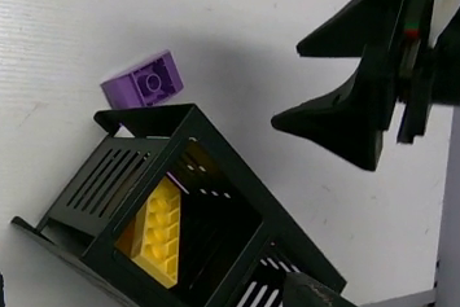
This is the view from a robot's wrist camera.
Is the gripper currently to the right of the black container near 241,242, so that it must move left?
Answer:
no
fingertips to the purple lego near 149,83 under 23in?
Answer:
yes
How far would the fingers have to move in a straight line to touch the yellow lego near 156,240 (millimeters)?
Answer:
approx. 169mm
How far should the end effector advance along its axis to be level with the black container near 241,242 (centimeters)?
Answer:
approx. 11.4cm
